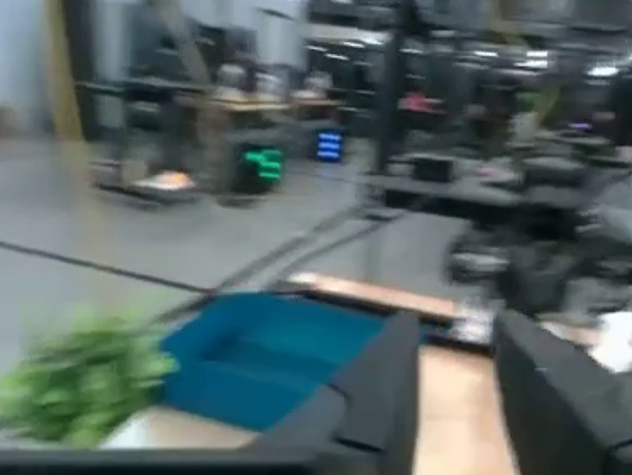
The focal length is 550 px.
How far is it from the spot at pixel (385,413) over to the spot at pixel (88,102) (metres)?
A string stretched from the spot at pixel (385,413) to the spot at pixel (88,102) would measure 5.37m.
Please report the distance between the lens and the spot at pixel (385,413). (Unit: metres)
The distance between the lens and the spot at pixel (385,413) is 0.06m.
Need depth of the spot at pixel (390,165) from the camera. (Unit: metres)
Looking through the camera, the spot at pixel (390,165) is about 1.28m away.
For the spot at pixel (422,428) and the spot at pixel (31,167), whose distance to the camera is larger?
In terms of distance to the camera, between the spot at pixel (422,428) and the spot at pixel (31,167) the larger belongs to the spot at pixel (31,167).
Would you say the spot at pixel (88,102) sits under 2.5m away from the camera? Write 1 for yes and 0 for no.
0
